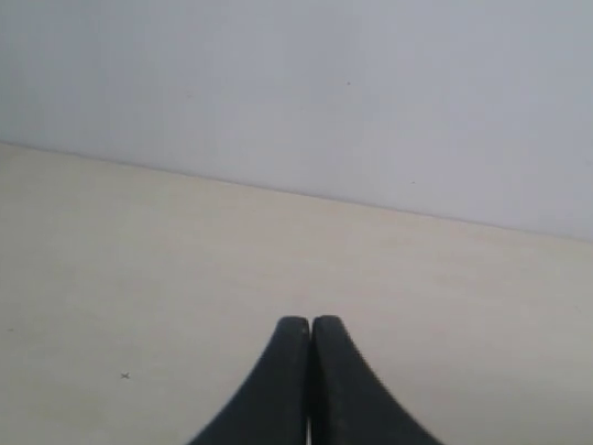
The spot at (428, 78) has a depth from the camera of 0.647 m.
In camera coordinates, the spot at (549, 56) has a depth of 0.589 m.
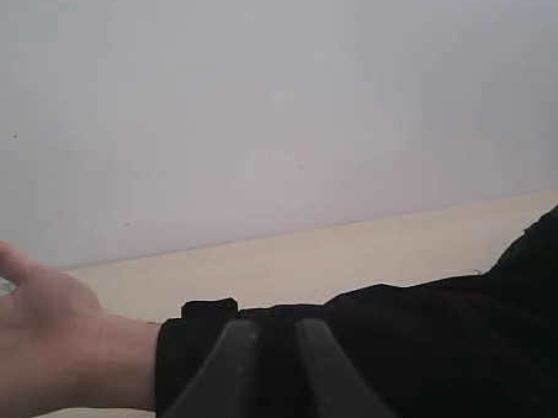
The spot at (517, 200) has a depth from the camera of 0.748 m.
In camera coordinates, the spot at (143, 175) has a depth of 0.693 m.
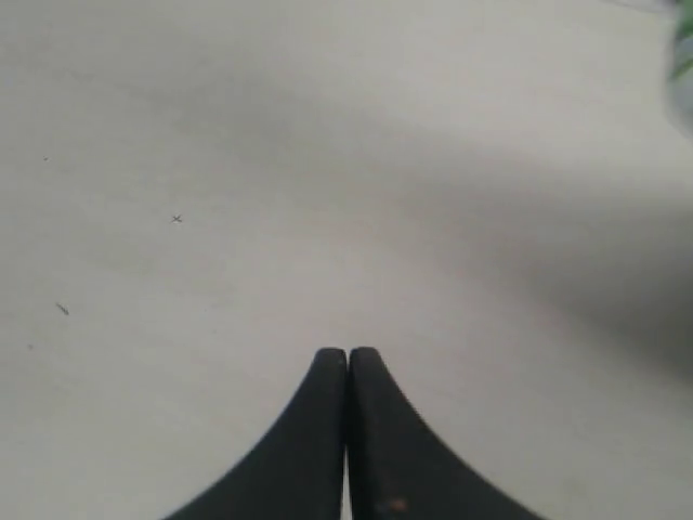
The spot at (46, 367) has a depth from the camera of 0.379 m.
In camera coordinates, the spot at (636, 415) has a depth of 0.353 m.
